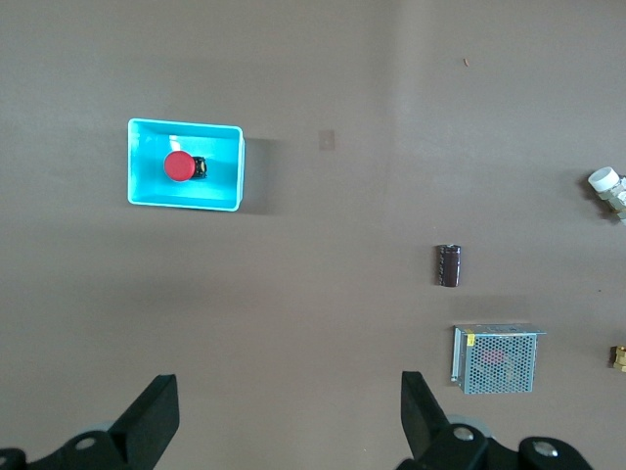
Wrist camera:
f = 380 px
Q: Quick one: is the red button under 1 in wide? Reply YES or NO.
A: NO
